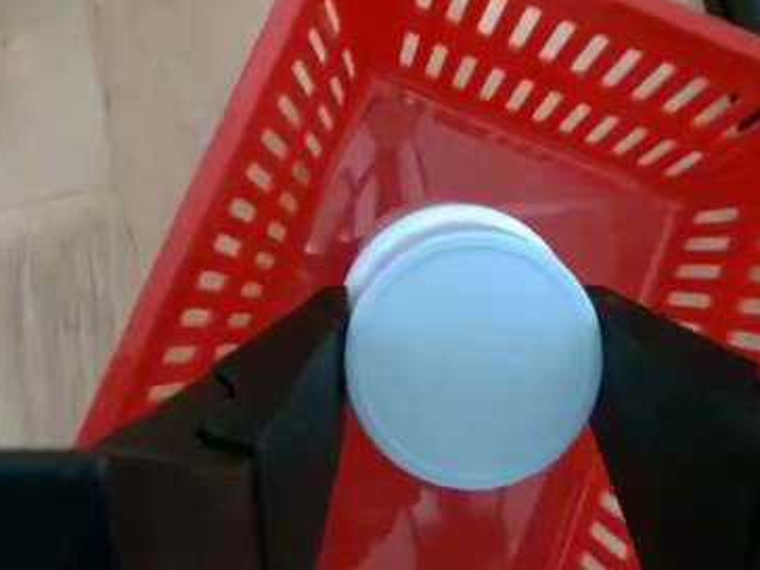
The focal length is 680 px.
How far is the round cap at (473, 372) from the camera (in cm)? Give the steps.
Actual size ≈ 3.3 cm
Edges: (473, 231), (473, 489)
Size in pixels = 489 − 231 = 258 px
Distance from the camera = focal length × actual size / size in pixels = 680 × 3.3 / 258 = 8.7 cm
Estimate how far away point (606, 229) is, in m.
0.17
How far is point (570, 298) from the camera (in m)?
0.09
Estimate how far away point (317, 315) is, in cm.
9.3
